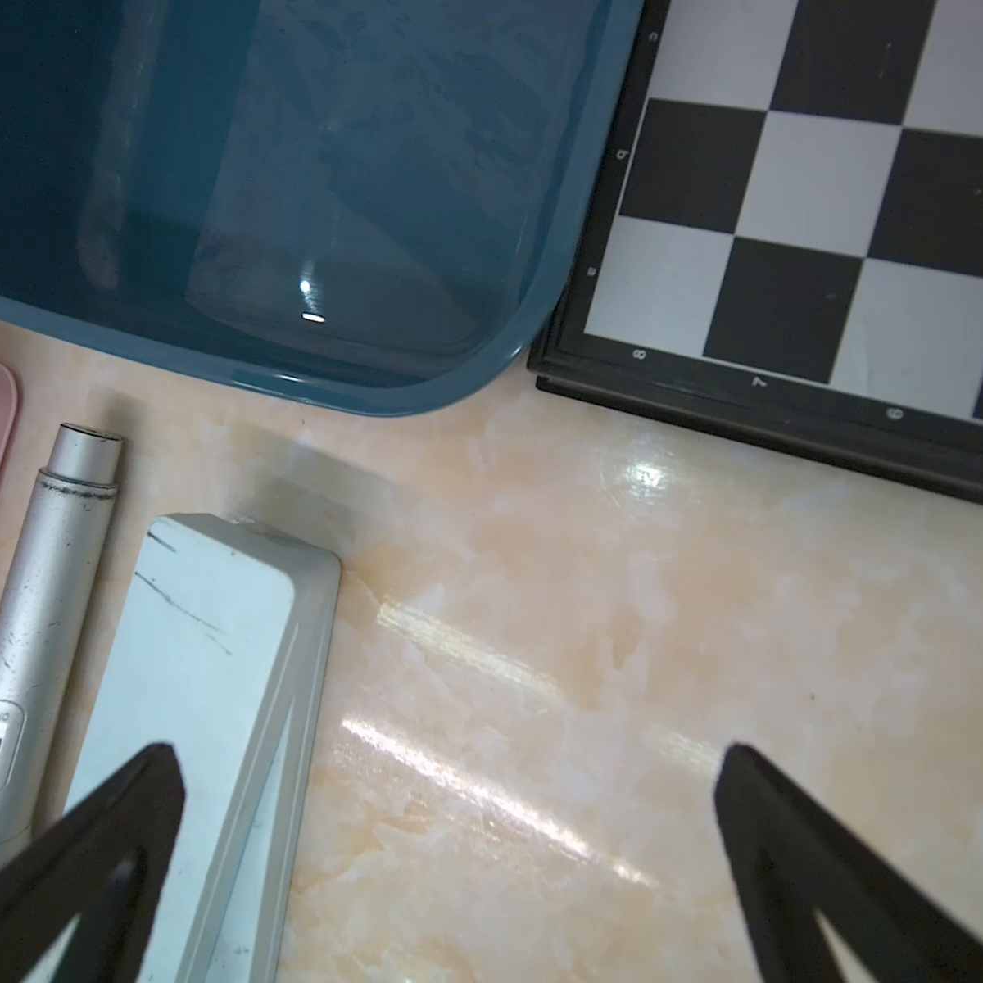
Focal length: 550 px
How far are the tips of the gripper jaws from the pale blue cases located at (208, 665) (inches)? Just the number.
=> 5.1
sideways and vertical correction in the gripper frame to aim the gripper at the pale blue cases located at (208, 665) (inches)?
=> left by 3.4, down by 2.2
